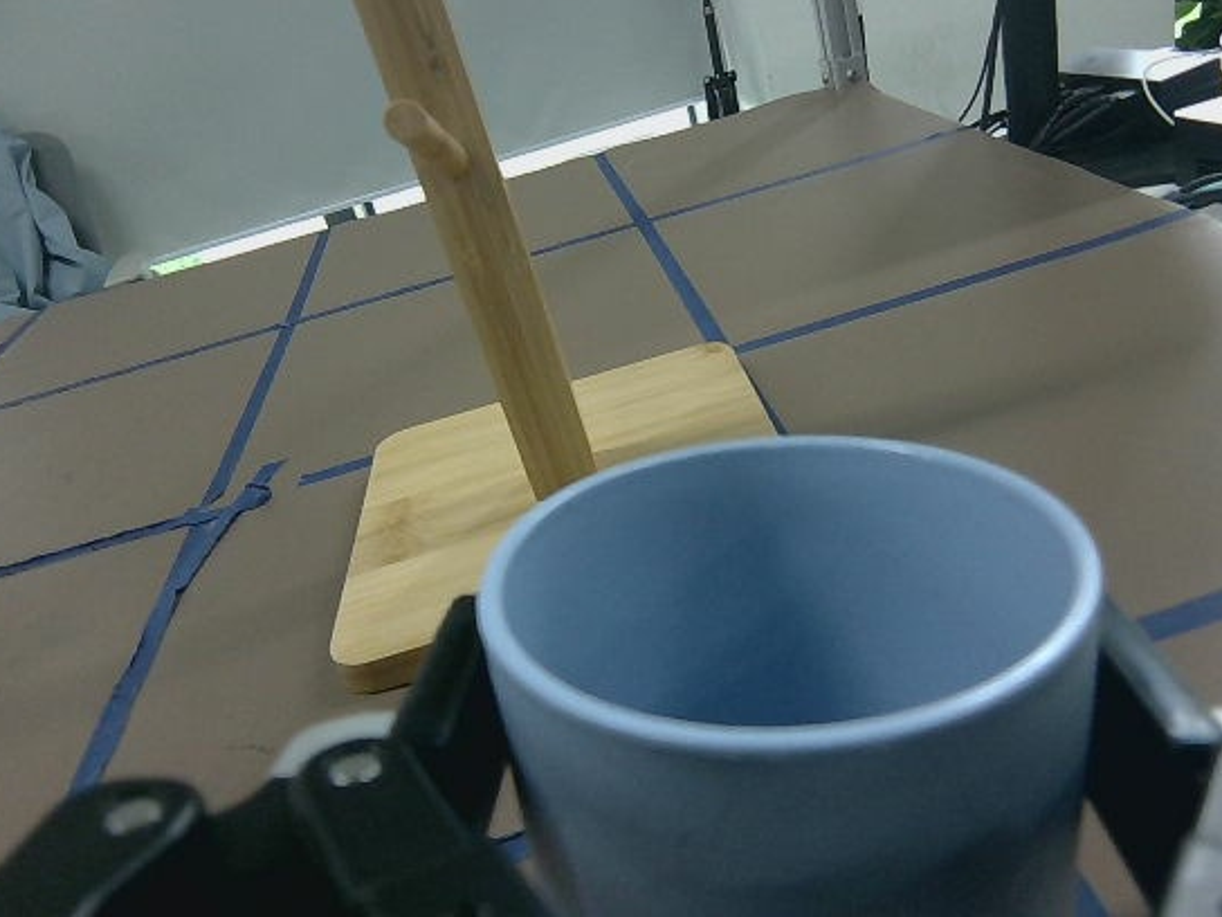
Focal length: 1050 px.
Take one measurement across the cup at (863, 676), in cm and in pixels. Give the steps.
Real size: about 6.5 cm
Opposite edges: (493, 676), (1092, 676)
Size in pixels = 1092 - 493 = 599 px
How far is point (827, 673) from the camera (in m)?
0.166
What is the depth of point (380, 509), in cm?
39.8
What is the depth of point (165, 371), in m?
0.648
